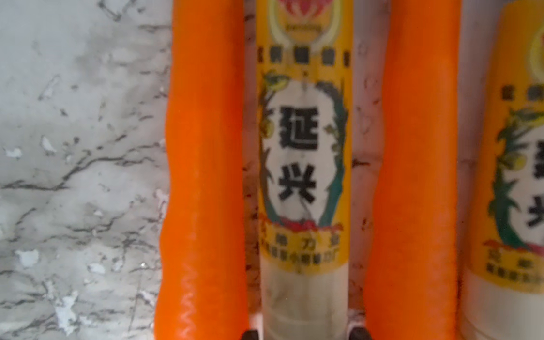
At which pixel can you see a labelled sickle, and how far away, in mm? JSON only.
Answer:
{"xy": [301, 128], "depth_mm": 66}

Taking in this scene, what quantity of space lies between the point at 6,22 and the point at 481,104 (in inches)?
4.92

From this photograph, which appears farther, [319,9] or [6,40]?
[6,40]

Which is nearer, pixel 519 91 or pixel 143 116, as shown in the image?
pixel 519 91

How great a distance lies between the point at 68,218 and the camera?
10.2cm

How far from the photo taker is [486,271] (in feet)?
0.264

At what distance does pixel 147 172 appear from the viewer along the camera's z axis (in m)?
0.096

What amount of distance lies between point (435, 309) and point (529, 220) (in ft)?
0.102

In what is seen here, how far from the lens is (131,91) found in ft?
0.292

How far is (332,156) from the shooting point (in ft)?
0.224

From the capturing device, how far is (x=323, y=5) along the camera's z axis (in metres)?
0.061

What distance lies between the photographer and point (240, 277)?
87 mm

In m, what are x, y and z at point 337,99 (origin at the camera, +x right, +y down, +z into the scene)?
(0.014, -0.014, 0.066)

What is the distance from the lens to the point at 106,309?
111 millimetres

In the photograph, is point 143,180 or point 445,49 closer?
point 445,49

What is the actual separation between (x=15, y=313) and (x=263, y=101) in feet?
0.357

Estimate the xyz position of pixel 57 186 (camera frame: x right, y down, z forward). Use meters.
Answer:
(-0.061, 0.004, 0.099)

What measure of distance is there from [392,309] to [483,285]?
0.079 ft
